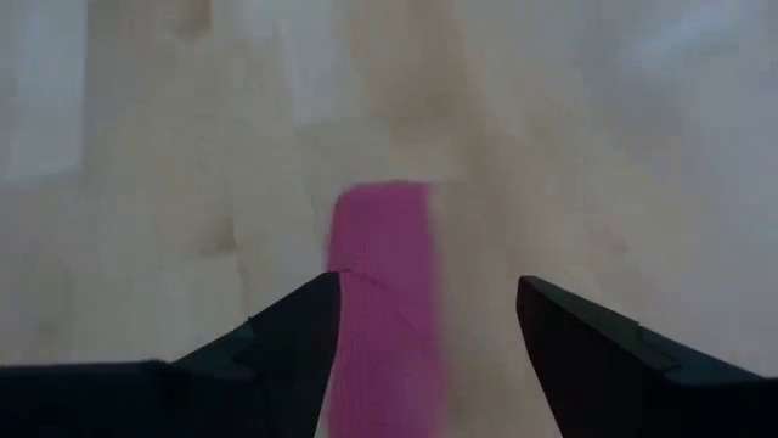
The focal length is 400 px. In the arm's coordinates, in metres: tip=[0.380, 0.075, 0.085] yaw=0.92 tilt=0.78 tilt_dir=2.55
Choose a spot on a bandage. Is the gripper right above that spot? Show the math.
Bandage: at (383, 280)
Where the gripper would land: (425, 331)
Offset right in the image: about -0.020 m
Offset up in the image: about 0.025 m
Image right, in the arm's axes = (cos(yaw), sin(yaw)) = (cos(0.92), sin(0.92)) = (0.606, 0.796)
Image up, in the arm's axes = (-sin(yaw), cos(yaw)) = (-0.796, 0.606)
Move = offset right * image right + offset up * image up = -0.020 * (0.606, 0.796) + 0.025 * (-0.796, 0.606) = (-0.032, -0.001) m
Target = tip + move = (0.380, 0.075) + (-0.032, -0.001) = (0.348, 0.074) m
Length of the move = sqrt((-0.032)^2 + (-0.001)^2) = 0.032 m
Lined up (within 0.02 m)? 0.032 >= 0.02, so no
